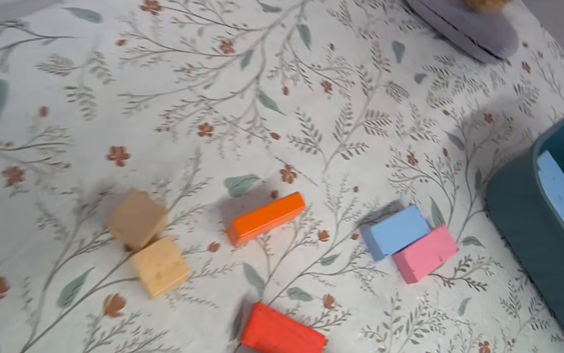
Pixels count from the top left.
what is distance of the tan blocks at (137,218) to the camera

9.3 in

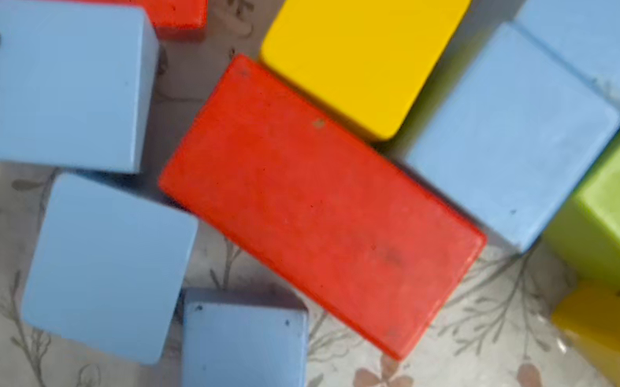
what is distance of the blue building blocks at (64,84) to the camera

3.8 in

